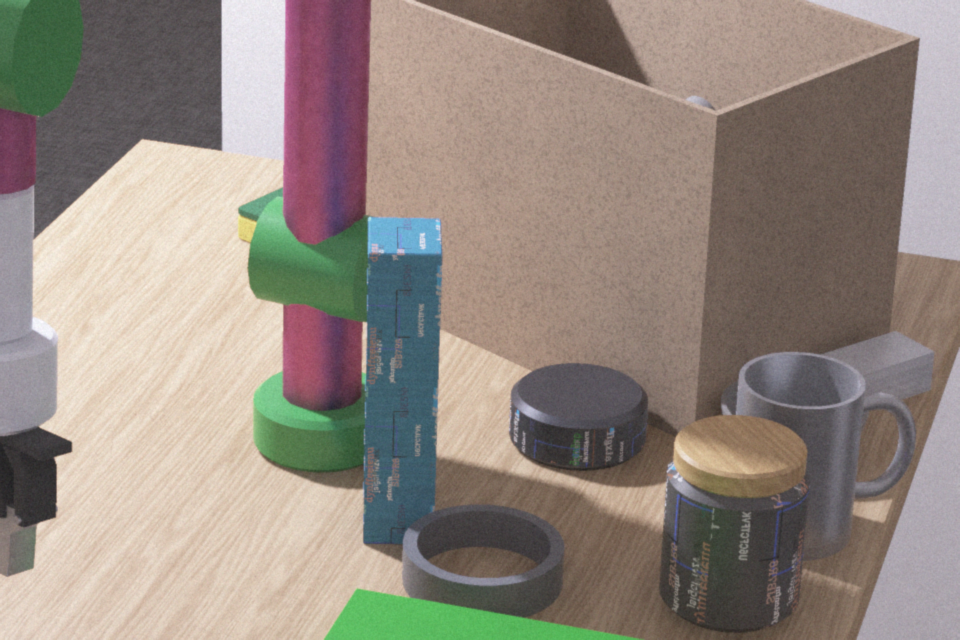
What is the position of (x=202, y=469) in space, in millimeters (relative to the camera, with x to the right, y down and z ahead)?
(-168, 90, 1813)

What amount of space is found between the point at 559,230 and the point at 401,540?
258 mm

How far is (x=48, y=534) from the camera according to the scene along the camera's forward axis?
1736mm

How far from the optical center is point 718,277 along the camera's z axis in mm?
1823

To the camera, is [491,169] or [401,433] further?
[491,169]

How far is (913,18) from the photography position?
2273 mm

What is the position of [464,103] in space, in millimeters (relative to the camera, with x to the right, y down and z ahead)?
(-10, -138, 1917)

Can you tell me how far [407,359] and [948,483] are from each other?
0.857 meters

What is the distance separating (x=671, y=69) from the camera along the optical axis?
2050 millimetres

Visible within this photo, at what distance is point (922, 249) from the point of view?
2.348m

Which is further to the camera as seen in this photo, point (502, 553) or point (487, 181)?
point (487, 181)

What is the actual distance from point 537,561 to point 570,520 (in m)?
0.055

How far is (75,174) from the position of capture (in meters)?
3.938

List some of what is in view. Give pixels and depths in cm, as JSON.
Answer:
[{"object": "box", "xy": [401, 375], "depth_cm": 169.1}]

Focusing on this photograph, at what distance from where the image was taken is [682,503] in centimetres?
164.0

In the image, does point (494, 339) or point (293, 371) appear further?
point (494, 339)

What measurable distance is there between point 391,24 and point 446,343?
21.3 cm

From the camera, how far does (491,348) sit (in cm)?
196.8
